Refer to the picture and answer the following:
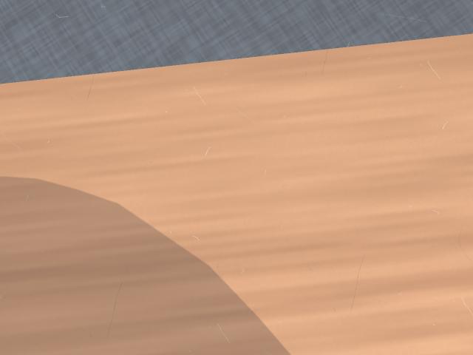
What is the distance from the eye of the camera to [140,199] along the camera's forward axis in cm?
21.4

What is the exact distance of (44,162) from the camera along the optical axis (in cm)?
21.5

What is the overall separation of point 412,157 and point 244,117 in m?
0.04

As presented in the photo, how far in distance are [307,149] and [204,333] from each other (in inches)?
1.84

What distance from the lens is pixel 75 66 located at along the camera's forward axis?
0.56m

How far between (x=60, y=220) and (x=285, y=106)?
0.185 feet

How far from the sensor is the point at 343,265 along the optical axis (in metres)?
0.21

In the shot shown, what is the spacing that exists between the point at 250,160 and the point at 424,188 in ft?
0.13

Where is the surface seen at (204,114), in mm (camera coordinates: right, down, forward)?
(-7, -14, 217)

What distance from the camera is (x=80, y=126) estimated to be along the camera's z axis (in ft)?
0.71

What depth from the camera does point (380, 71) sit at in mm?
218

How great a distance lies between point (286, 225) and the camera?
0.21 m

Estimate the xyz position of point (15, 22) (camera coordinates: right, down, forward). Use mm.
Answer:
(-129, -90, 561)

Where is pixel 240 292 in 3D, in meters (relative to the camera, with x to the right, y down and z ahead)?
(0.001, 0.025, 0.210)

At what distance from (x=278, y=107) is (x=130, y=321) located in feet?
0.19

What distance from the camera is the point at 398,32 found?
557 millimetres

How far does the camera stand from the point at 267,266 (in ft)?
0.69
